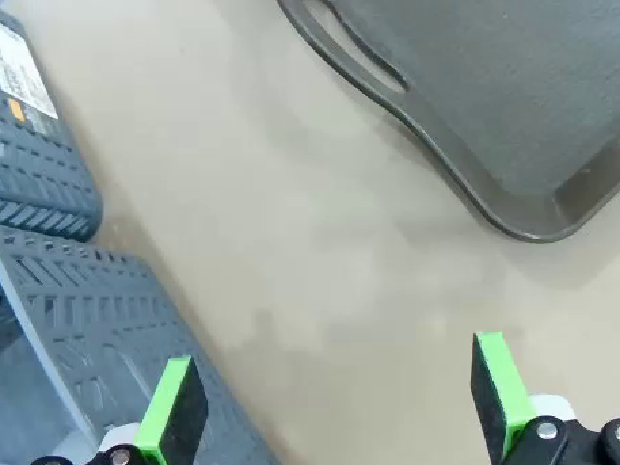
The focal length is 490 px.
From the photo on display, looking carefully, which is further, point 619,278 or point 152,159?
point 152,159

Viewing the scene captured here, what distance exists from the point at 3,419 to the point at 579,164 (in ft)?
1.270

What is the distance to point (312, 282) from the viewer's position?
0.826 feet

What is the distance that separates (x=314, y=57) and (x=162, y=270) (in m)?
0.145

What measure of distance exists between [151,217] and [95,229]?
0.037 meters

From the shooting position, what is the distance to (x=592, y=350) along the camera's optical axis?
0.221 meters

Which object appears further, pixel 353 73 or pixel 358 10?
pixel 358 10

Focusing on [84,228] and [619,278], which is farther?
[84,228]

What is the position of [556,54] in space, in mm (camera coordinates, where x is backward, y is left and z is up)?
(-229, -133, 94)

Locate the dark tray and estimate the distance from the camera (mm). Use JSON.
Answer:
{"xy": [531, 50], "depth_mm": 232}

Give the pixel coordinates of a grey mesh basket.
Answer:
(15, 335)

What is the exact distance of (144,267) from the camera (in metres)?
0.262

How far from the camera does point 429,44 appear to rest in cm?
24.4

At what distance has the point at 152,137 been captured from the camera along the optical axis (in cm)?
27.6

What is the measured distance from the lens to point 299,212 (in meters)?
0.255

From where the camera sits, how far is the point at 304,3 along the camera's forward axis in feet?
0.839

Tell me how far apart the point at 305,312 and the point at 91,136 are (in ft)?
0.564

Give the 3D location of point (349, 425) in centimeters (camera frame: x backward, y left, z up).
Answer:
(-24.3, -2.1, -10.0)

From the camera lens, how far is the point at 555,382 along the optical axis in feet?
0.733
